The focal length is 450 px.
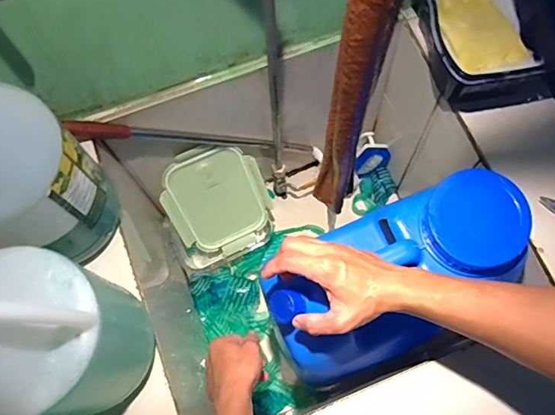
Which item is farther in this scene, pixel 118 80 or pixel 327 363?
pixel 118 80

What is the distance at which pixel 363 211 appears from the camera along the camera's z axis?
987 mm

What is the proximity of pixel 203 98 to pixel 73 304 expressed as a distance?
16.35 inches

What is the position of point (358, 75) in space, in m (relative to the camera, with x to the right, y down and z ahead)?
(0.065, -0.103, 0.372)

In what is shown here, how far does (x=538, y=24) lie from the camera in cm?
62.6

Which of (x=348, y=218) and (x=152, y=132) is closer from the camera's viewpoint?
(x=152, y=132)

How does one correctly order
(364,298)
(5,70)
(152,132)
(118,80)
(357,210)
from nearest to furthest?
1. (364,298)
2. (5,70)
3. (118,80)
4. (152,132)
5. (357,210)

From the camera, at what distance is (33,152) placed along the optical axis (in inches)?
17.23

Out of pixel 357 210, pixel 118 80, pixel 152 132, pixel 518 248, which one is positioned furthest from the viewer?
pixel 357 210

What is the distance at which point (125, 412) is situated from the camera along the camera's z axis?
51.8 cm

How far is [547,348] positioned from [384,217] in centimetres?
26.3

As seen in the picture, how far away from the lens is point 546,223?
59.2 centimetres

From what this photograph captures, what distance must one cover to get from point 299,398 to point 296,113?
1.897 feet

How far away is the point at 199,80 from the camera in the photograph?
27.16 inches

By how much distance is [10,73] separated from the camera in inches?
22.34

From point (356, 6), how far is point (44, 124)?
1.027ft

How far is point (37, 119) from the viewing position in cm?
45.4

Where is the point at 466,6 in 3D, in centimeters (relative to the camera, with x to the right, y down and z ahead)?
(26.4, -27.5, 65.2)

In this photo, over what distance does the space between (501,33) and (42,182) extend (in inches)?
24.02

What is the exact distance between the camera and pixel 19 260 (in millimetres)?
384

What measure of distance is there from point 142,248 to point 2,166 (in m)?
0.467

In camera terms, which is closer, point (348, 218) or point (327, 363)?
point (327, 363)

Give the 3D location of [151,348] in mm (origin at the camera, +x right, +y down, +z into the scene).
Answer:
(-146, 166, 523)
